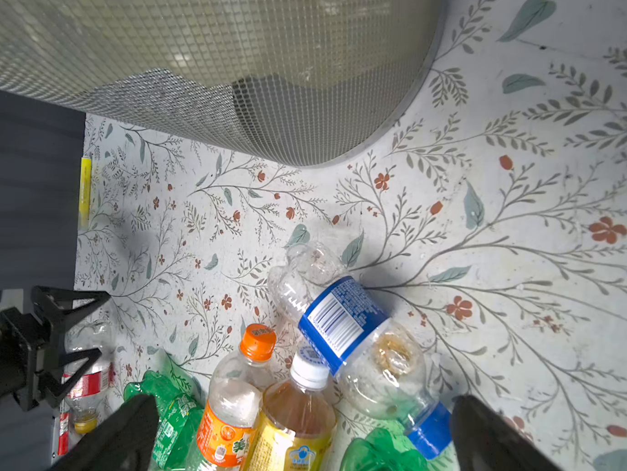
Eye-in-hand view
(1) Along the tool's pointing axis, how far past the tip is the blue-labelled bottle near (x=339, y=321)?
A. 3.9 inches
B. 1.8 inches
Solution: A.
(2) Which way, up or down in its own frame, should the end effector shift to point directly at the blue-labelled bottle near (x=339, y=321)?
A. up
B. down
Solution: B.
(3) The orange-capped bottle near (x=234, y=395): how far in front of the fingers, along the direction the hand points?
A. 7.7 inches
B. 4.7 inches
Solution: B.
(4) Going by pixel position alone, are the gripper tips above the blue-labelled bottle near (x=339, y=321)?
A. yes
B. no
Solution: B.
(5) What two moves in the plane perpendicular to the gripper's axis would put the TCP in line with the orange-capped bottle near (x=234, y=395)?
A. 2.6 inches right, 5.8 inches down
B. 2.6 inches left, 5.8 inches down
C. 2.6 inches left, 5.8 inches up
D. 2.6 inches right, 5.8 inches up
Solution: B.
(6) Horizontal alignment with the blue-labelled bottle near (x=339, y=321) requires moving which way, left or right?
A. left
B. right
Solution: B.
